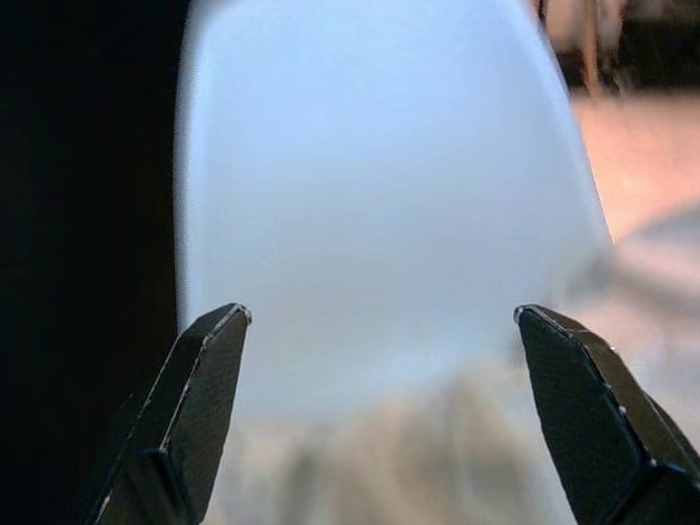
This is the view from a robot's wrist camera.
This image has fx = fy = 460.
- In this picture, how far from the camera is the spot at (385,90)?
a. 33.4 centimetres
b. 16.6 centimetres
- a
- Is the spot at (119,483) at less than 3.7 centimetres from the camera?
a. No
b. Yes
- a
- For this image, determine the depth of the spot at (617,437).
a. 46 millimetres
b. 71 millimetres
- b
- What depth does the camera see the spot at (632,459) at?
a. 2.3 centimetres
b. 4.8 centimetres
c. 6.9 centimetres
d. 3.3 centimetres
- c
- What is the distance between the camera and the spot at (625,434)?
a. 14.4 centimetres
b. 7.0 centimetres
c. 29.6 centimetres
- b
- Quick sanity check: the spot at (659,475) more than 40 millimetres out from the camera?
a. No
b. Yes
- b
